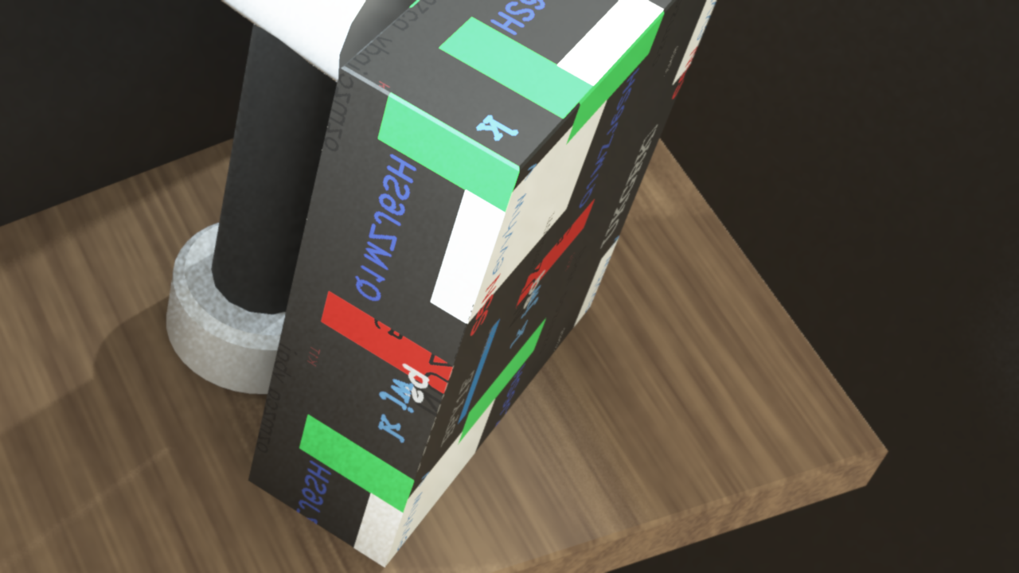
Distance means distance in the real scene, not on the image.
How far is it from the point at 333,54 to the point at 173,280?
159 millimetres

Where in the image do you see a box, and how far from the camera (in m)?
(456, 240), 0.538 m

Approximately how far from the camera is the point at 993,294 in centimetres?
115.2

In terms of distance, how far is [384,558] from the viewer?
65.4cm

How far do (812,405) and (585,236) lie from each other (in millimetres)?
158

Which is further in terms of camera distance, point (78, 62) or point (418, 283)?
point (78, 62)

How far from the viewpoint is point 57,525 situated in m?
0.637

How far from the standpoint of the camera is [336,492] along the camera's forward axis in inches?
25.38

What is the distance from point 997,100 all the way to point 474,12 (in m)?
0.648

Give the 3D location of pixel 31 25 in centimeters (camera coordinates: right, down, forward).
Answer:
(-17.6, -9.6, 65.3)

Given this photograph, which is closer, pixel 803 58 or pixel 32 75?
pixel 32 75

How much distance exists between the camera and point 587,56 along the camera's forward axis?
0.549 m

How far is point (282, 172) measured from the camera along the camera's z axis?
624 millimetres

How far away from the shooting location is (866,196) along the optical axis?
4.074 ft

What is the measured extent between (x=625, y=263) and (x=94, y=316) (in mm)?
236

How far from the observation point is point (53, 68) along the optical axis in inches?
26.67

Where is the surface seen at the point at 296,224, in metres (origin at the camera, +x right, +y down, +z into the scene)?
(-0.077, -0.022, 0.646)

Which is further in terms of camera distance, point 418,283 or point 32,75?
point 32,75
